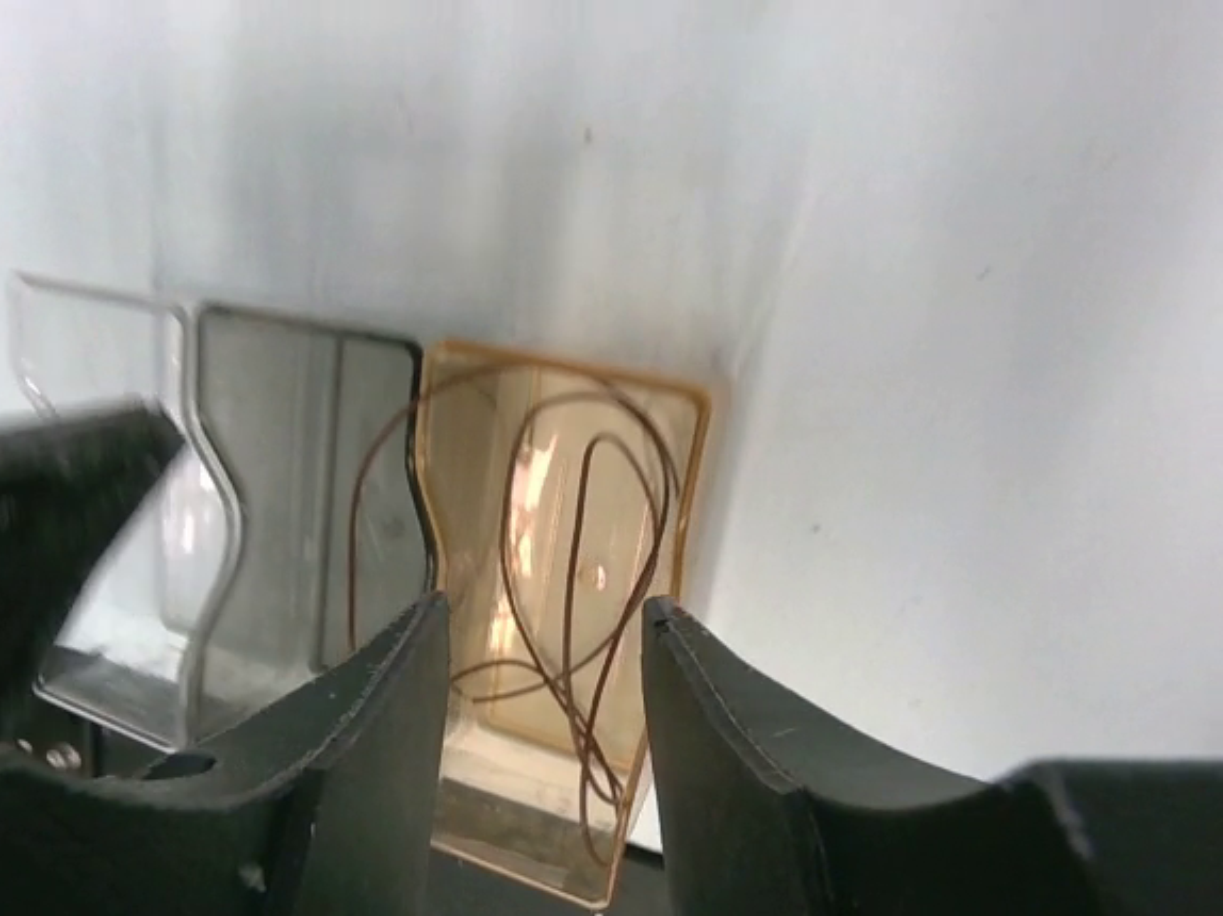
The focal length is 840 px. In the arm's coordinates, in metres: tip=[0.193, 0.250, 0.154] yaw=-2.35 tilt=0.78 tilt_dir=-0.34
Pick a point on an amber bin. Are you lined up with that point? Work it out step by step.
Amber bin: at (510, 761)
Going straight down, the gripper lands at: (717, 487)
Error right in the picture ~ -0.078 m
Error up in the picture ~ -0.115 m
Picture right, in the arm's axes = (cos(yaw), sin(yaw)) = (cos(-2.35), sin(-2.35)) = (-0.703, -0.711)
Picture up, in the arm's axes = (-sin(yaw), cos(yaw)) = (0.711, -0.703)
Move = error right * picture right + error up * picture up = -0.078 * (-0.703, -0.711) + (-0.115) * (0.711, -0.703) = (-0.027, 0.136) m
Goal = tip + move = (0.193, 0.250) + (-0.027, 0.136) = (0.166, 0.386) m
Distance to move = sqrt((-0.027)**2 + 0.136**2) = 0.139 m
Lined up (within 0.02 m)? 0.139 >= 0.02, so no
